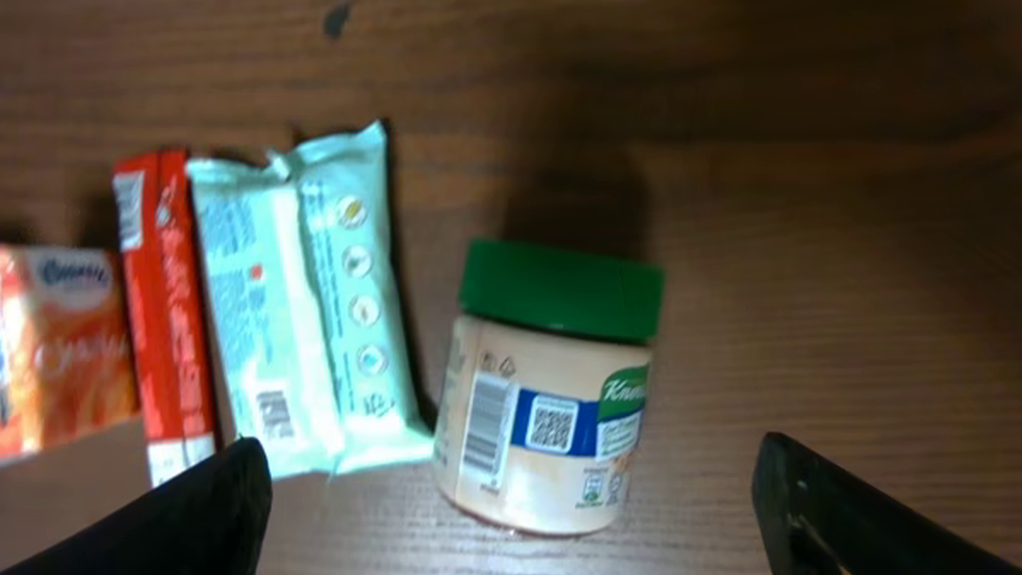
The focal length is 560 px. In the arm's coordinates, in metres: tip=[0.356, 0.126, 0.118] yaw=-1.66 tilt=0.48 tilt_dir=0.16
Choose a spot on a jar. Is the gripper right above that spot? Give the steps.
Jar: pixel (555, 323)
Where the gripper would land: (531, 415)
Error right in the image ≈ 0.007 m
Error up in the image ≈ 0.026 m
Image right, in the arm's axes = (cos(yaw), sin(yaw)) = (cos(-1.66), sin(-1.66)) = (-0.089, -0.996)
Image up, in the arm's axes = (-sin(yaw), cos(yaw)) = (0.996, -0.089)
Move = error right * image right + error up * image up = 0.007 * (-0.089, -0.996) + 0.026 * (0.996, -0.089) = (0.025, -0.009) m
Goal = tip + move = (0.356, 0.126) + (0.025, -0.009) = (0.381, 0.117) m
Distance to move = sqrt(0.025^2 + (-0.009)^2) = 0.027 m
Lined up (within 0.02 m)? 0.027 >= 0.02, so no
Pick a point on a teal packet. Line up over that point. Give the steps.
Teal packet: pixel (294, 227)
Where the gripper would land: (531, 415)
Error right in the image ≈ -0.093 m
Error up in the image ≈ 0.059 m
Image right, in the arm's axes = (cos(yaw), sin(yaw)) = (cos(-1.66), sin(-1.66)) = (-0.089, -0.996)
Image up, in the arm's axes = (-sin(yaw), cos(yaw)) = (0.996, -0.089)
Move = error right * image right + error up * image up = -0.093 * (-0.089, -0.996) + 0.059 * (0.996, -0.089) = (0.067, 0.087) m
Goal = tip + move = (0.356, 0.126) + (0.067, 0.087) = (0.423, 0.213) m
Distance to move = sqrt(0.067^2 + 0.087^2) = 0.110 m
Lined up to begin with (within 0.02 m)? 0.110 >= 0.02, so no
